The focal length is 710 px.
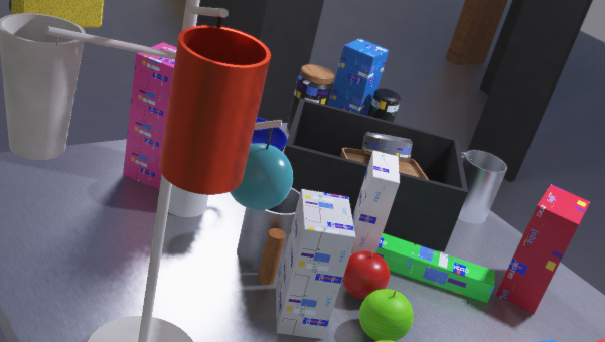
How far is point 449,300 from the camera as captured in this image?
3.476 feet

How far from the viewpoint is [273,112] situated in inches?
102.18

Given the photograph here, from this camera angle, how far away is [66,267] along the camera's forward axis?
0.943m

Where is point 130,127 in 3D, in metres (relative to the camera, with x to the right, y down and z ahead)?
(-0.266, -0.067, 1.122)

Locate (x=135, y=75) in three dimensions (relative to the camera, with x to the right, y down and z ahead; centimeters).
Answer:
(-24.8, -14.1, 108.1)

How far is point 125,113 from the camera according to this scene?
2674mm

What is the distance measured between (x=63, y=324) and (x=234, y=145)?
17.73 inches

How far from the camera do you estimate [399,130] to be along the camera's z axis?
1289mm

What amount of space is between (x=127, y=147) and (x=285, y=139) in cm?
29.5

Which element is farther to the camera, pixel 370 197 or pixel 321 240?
pixel 370 197

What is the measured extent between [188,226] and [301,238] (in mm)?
290

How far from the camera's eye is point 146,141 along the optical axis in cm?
112.1

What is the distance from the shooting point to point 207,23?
2635 mm

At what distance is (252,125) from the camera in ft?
1.739

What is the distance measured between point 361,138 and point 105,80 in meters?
1.823
